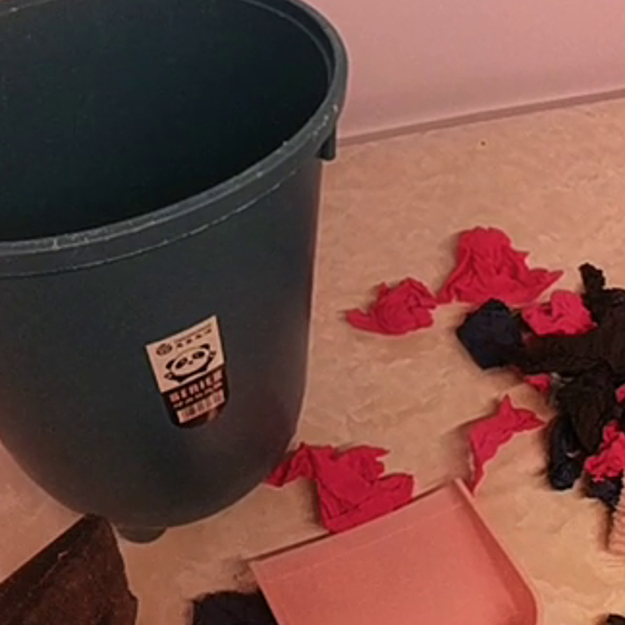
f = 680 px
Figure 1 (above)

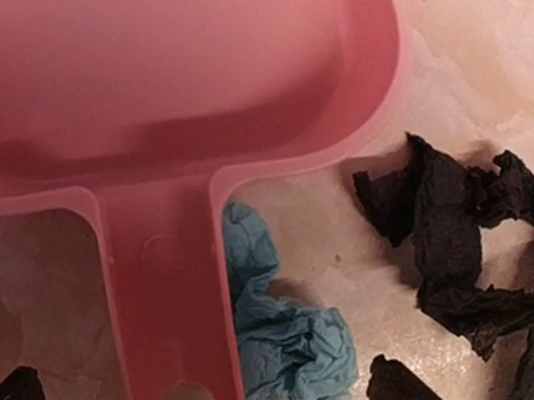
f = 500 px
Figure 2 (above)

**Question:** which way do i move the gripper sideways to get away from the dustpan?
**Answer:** right

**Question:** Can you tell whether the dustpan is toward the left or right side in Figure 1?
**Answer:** right

